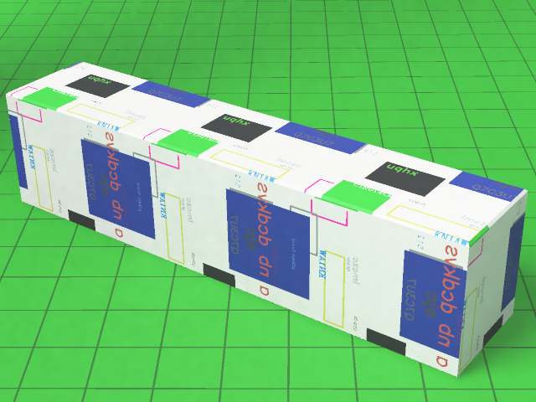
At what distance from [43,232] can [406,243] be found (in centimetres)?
15.1

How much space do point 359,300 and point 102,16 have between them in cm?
33.5

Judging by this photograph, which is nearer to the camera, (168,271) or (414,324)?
(414,324)

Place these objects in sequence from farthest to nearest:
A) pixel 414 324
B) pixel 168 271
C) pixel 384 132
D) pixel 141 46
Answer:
1. pixel 141 46
2. pixel 384 132
3. pixel 168 271
4. pixel 414 324

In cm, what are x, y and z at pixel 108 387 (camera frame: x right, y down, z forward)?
(-4.7, 5.5, 30.4)

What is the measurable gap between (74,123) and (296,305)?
0.10m

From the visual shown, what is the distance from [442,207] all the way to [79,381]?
0.12 metres

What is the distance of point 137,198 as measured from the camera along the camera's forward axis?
0.36 metres

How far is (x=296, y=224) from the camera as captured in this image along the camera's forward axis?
0.32 metres

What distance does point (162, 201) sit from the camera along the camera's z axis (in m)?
0.35

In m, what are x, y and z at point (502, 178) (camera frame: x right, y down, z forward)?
(0.094, -0.009, 0.414)

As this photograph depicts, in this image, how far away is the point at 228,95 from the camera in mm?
492

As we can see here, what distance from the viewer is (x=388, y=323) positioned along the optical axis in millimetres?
312

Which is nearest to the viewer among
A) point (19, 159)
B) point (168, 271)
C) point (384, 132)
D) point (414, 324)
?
point (414, 324)

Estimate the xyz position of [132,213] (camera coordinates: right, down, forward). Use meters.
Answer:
(-0.048, 0.004, 0.364)

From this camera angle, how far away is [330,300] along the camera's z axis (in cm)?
32.3

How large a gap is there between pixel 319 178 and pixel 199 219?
0.05 metres

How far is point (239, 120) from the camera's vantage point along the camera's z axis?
0.36m

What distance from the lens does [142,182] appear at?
354mm

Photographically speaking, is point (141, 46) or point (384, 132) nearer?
point (384, 132)

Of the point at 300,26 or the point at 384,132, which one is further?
the point at 300,26

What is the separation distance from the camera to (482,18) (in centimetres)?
58.1
